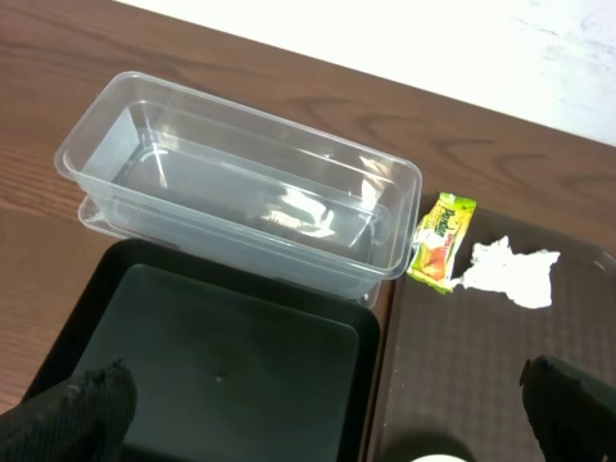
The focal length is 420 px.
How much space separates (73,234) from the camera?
0.438m

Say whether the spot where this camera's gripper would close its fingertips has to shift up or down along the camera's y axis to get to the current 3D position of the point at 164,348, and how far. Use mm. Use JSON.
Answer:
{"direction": "down", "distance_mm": 76}

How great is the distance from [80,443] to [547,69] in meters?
0.656

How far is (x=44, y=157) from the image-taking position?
475 millimetres

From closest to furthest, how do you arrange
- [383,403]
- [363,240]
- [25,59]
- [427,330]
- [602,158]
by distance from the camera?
1. [383,403]
2. [427,330]
3. [363,240]
4. [25,59]
5. [602,158]

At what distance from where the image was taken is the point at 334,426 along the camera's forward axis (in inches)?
15.11

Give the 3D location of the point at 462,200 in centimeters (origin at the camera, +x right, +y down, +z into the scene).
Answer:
(18.8, -3.7, 49.8)

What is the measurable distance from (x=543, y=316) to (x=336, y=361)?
25.5cm

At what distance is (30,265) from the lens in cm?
41.7

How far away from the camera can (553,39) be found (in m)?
0.516

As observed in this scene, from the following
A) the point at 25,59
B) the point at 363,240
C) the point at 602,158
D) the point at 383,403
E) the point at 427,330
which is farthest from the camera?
the point at 602,158

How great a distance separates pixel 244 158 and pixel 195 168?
5.9cm

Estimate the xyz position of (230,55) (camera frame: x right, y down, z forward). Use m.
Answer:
(-0.109, -0.248, 0.594)

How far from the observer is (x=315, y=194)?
0.495 m

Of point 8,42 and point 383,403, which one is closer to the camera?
point 383,403

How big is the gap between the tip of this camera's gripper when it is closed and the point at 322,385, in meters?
0.326

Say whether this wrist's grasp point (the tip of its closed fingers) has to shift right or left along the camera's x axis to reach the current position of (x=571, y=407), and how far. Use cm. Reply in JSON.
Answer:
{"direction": "right", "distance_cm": 4.7}

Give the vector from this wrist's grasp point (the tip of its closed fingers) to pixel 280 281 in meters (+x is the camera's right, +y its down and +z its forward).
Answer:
(-0.030, 0.016, 0.320)

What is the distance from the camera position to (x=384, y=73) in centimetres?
61.6

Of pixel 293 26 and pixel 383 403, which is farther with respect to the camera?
pixel 293 26

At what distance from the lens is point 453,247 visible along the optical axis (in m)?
0.479

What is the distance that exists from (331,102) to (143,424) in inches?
17.58

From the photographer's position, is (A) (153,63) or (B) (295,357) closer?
(B) (295,357)

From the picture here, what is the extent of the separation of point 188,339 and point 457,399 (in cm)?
27.4

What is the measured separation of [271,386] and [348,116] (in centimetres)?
36.6

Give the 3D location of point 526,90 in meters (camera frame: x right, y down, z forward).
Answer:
(0.317, -0.204, 0.587)

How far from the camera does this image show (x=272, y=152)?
0.465 meters
